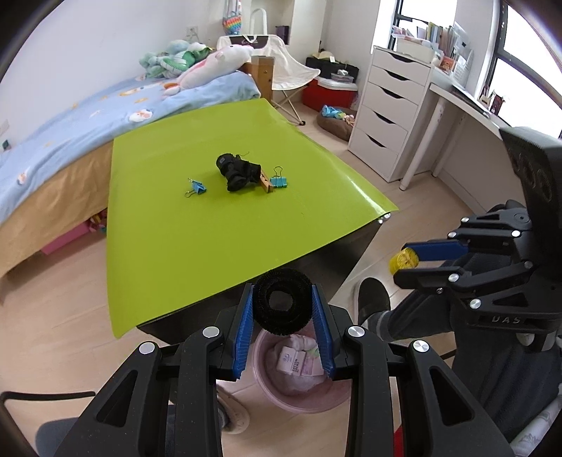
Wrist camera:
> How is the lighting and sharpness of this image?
The room is brightly lit with daylight from the windows, which look washed out, and most of the scene is fairly sharp.
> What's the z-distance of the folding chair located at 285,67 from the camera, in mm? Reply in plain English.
The camera is 1192mm from the folding chair located at 285,67.
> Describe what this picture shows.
A black gripper points toward a bright green tabletop holding a small black object and a few clips, with a bed, white drawers, a folding chair and a round bin around it and another black robot arm on the right.
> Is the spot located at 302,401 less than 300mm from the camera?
no
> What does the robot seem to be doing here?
It seems to be sorting or picking up small items such as clips around a green table, with a round bin on the floor nearby.
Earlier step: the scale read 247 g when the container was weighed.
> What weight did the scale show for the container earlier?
The scale showed 247 g.
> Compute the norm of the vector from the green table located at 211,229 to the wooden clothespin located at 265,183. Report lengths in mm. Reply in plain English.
approx 109mm
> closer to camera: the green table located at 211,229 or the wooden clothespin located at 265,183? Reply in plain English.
The green table is closest.
